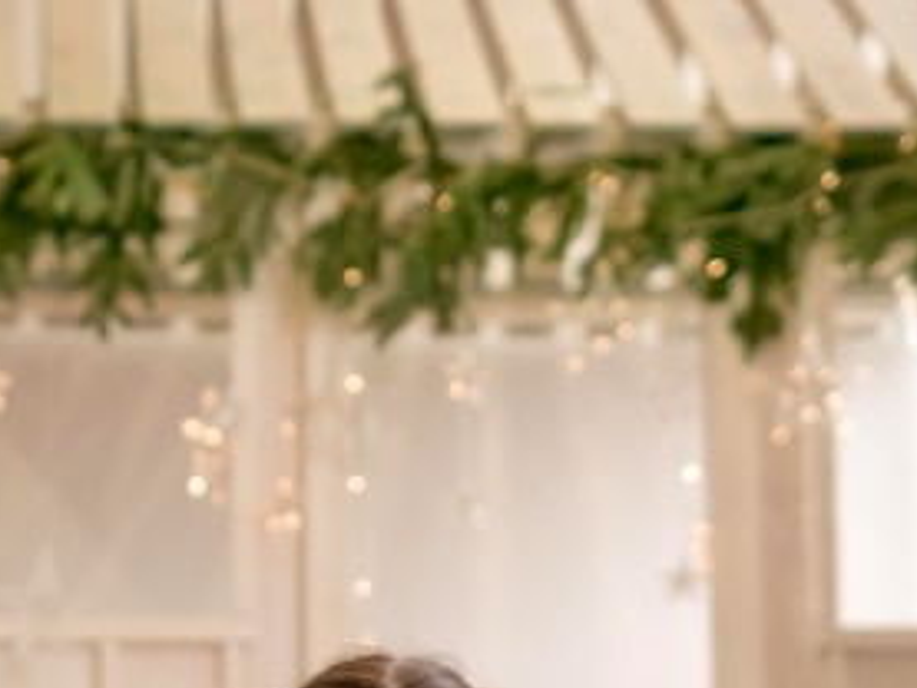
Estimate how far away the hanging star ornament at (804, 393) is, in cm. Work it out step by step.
Endpoints: (802, 333), (789, 444)
Real size ≈ 18.3 cm
Apparent size = √((802 − 789)² + (444 − 333)²) = 112 px
Focal length ≈ 2800 px
Depth = focal length × real size / apparent size = 2800 × 18.3 / 112 = 457.5 cm
